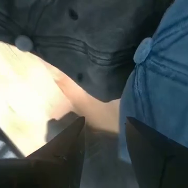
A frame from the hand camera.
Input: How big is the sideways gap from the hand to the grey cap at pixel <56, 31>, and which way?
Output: Approximately 4.5 centimetres to the left.
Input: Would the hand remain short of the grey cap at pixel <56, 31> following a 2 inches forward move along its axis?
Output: yes
